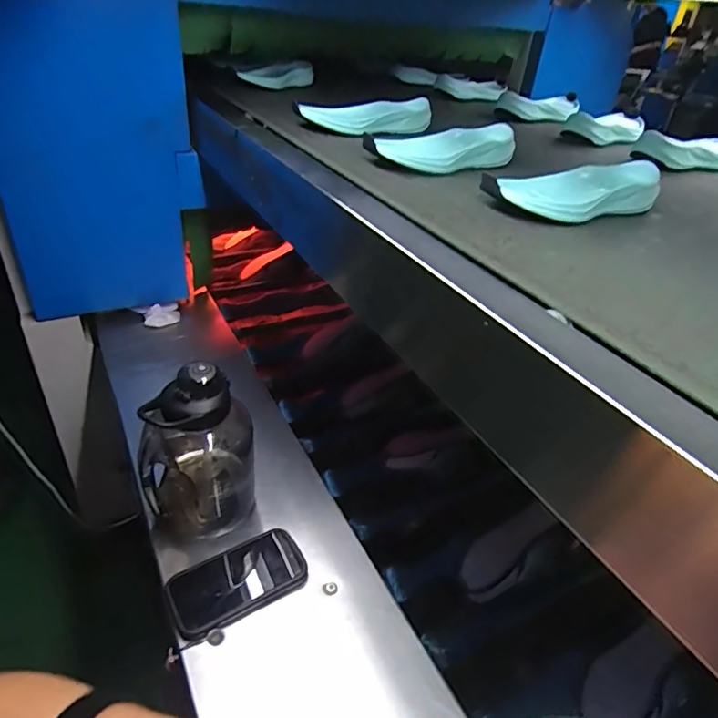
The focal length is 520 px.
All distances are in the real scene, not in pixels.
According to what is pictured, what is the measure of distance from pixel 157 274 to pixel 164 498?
76.0 cm

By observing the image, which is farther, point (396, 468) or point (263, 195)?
point (396, 468)

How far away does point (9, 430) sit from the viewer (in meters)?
1.426

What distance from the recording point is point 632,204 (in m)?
0.563

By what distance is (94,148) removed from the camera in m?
0.913

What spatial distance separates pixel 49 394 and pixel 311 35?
3.174ft

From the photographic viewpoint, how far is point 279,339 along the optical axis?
3.912ft

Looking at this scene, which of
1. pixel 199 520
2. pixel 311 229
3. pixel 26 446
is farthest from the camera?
pixel 26 446

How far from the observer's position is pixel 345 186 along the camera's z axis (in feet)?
1.817

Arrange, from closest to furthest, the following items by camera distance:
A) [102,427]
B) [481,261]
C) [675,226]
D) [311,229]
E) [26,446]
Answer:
[481,261], [675,226], [311,229], [102,427], [26,446]

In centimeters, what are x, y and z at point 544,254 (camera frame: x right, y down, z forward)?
(16.3, -9.2, 45.7)

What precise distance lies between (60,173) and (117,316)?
0.290 metres

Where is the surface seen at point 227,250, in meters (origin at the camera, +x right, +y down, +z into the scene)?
(-0.383, -0.316, 1.510)

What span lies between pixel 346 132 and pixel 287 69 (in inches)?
16.86

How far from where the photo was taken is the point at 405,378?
0.972 metres

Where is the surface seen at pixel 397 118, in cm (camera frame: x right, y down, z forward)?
(6.0, -36.9, 80.0)

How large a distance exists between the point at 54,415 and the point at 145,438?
808 mm

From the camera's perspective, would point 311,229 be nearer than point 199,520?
No

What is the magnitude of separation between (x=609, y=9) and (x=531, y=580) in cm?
123.1

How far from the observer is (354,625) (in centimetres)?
58.9

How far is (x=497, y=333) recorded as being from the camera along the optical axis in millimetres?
682

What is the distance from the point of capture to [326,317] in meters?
1.254

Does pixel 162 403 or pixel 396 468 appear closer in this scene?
pixel 162 403
